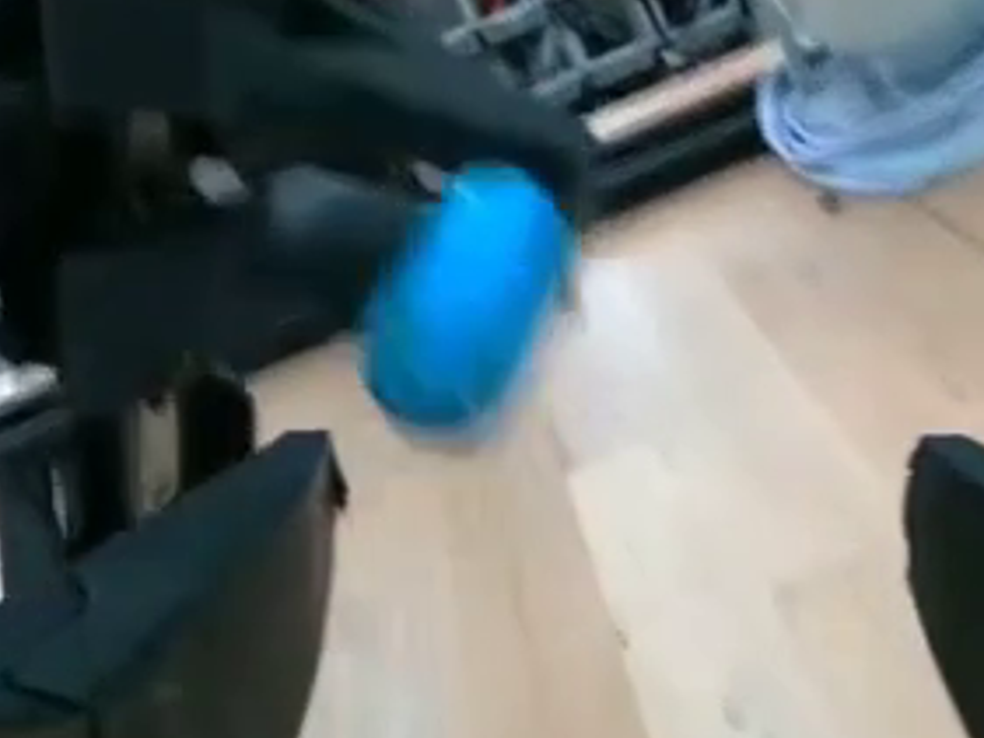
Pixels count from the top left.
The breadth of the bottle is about 0.8 in.
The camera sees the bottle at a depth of 4.9 in.
